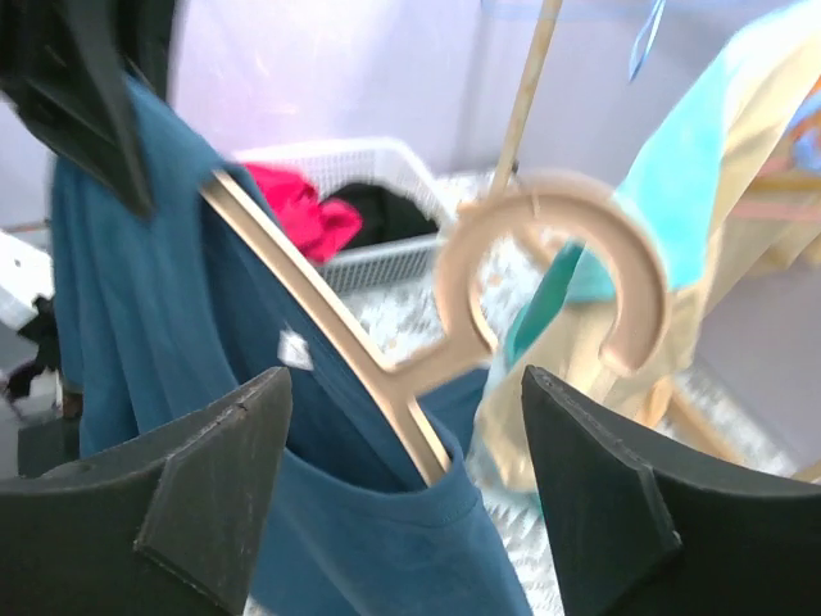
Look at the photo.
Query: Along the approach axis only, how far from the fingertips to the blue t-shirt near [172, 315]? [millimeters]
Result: Roughly 84 millimeters
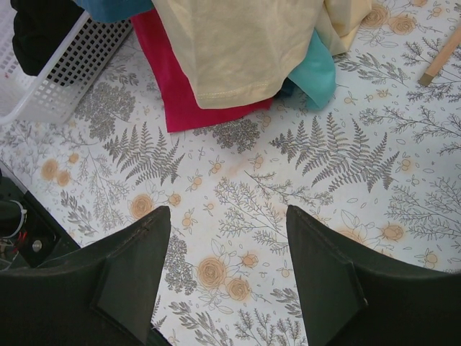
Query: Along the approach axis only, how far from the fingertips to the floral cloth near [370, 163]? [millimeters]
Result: Roughly 153 millimeters
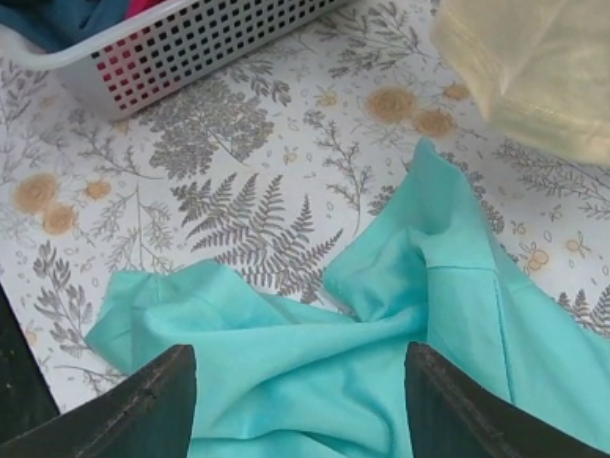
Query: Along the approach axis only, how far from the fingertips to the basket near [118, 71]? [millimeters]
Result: Roughly 343 millimeters
